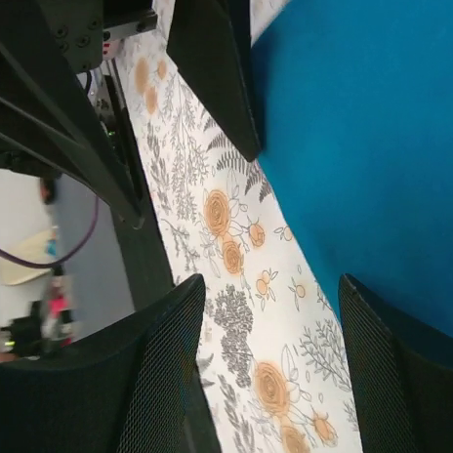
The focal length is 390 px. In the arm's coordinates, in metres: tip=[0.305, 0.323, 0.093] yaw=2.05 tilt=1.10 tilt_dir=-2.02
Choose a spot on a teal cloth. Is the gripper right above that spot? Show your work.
Teal cloth: pixel (423, 160)
Where the gripper would land: (343, 269)
Gap right in the image ≈ 0.036 m
Gap up in the image ≈ 0.047 m
Image right, in the arm's axes = (cos(yaw), sin(yaw)) = (cos(2.05), sin(2.05)) = (-0.461, 0.887)
Image up, in the arm's axes = (-sin(yaw), cos(yaw)) = (-0.887, -0.461)
Move = gap right × image right + gap up × image up = 0.036 × (-0.461, 0.887) + 0.047 × (-0.887, -0.461) = (-0.058, 0.010) m
Target = tip + move = (0.305, 0.323) + (-0.058, 0.010) = (0.247, 0.333) m
Length of the move = √((-0.058)² + 0.010²) = 0.059 m
Lined up (within 0.02 m)? 0.059 ≥ 0.02, so no
